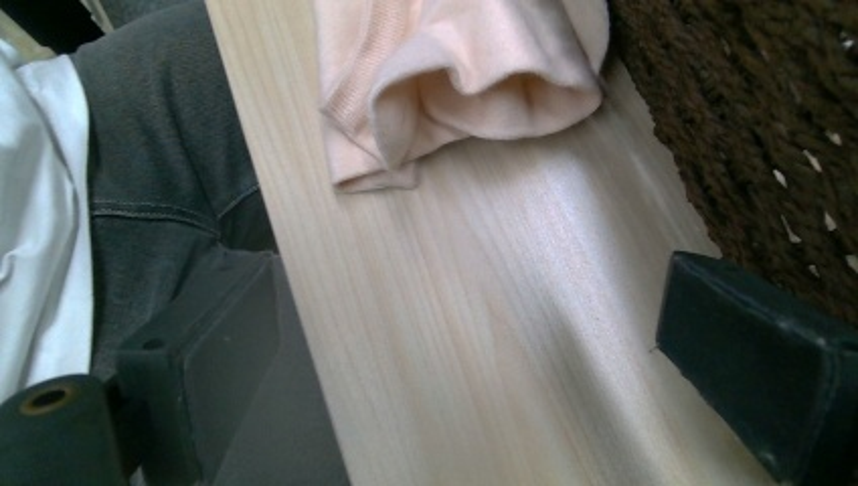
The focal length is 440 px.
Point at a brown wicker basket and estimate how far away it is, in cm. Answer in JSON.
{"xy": [743, 65], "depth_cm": 10.7}
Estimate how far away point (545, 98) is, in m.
0.160
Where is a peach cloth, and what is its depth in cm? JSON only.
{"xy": [446, 71], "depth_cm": 15.1}
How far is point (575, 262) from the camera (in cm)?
15.8
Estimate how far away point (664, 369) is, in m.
0.144
